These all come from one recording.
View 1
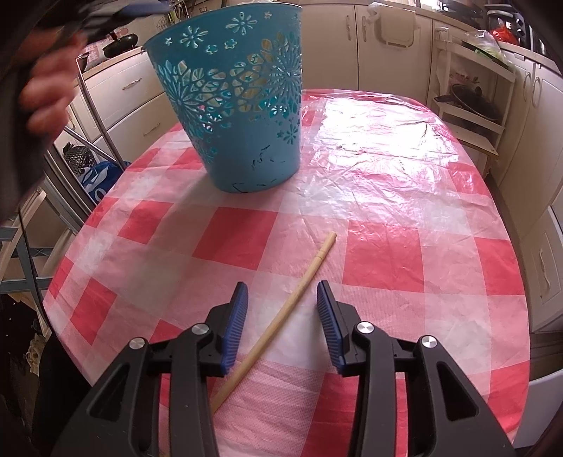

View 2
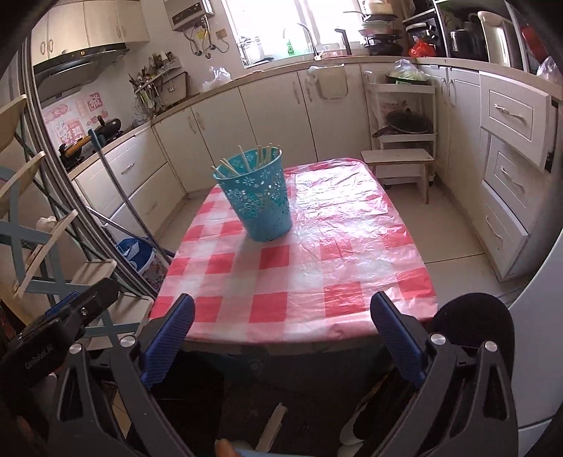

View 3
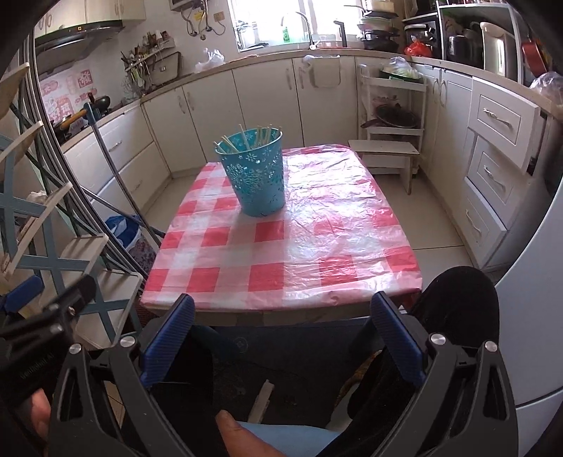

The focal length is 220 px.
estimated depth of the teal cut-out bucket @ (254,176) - 38.0 centimeters
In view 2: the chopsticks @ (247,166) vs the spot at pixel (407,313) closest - the spot at pixel (407,313)
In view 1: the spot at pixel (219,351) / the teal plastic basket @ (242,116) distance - 14.2 centimeters
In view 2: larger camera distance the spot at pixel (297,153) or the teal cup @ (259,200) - the spot at pixel (297,153)
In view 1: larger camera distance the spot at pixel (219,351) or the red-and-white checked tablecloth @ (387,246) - the red-and-white checked tablecloth @ (387,246)
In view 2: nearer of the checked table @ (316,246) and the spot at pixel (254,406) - the checked table @ (316,246)
